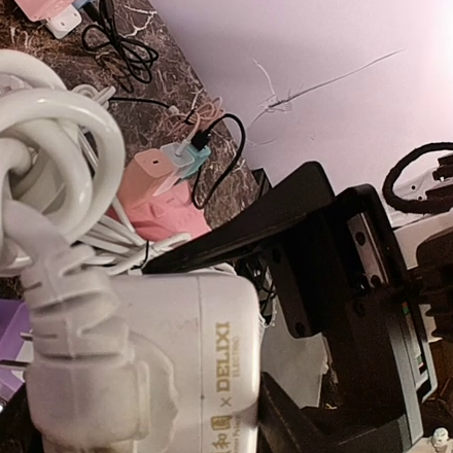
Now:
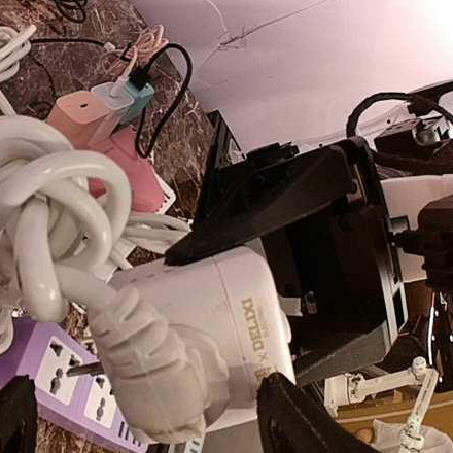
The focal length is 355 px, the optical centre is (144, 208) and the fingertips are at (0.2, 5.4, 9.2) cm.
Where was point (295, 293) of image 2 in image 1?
[306, 333]
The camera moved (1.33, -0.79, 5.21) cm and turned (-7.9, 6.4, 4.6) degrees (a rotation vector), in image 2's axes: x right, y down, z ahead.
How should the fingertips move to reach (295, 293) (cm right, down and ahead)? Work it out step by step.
Same point in image 1: (306, 333)
Lens distortion: too large to triangulate
Estimated depth ≈ 17.1 cm
Right of the camera ≈ 8.0 cm
Down from the camera ≈ 4.5 cm
From the fingertips = (right, down, depth) - fingertips = (8.0, 4.5, 17.1) - (0.2, 5.4, 9.2) = (7.8, -0.9, 7.9) cm
Between the fingers? no
